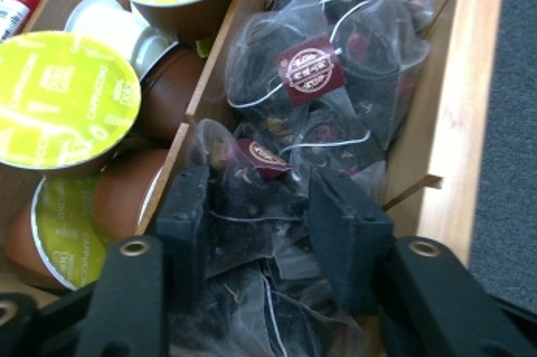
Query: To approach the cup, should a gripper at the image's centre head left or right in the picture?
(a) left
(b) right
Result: a
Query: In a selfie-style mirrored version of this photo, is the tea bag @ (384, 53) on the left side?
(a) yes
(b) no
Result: a
